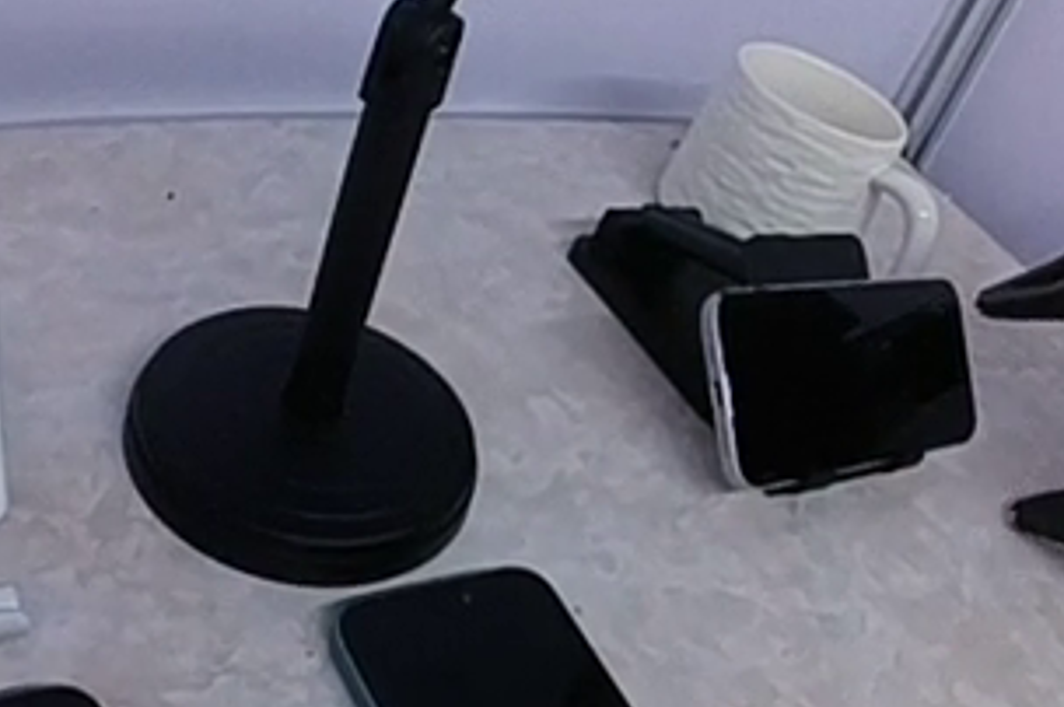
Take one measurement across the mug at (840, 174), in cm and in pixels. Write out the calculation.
Physical size: about 11.8 cm
Opposite edges: (701, 113), (937, 218)
Apparent size = sqrt((937 - 701)^2 + (218 - 113)^2) = 258 px
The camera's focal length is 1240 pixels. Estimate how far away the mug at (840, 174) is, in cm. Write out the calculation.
Depth = focal length * physical size / apparent size = 1240 * 11.8 / 258 = 56.7 cm
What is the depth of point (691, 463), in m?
0.453
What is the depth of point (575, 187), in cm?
57.7
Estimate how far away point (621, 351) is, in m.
0.491
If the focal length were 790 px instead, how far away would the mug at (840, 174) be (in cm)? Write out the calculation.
Depth = focal length * physical size / apparent size = 790 * 11.8 / 258 = 36.1 cm
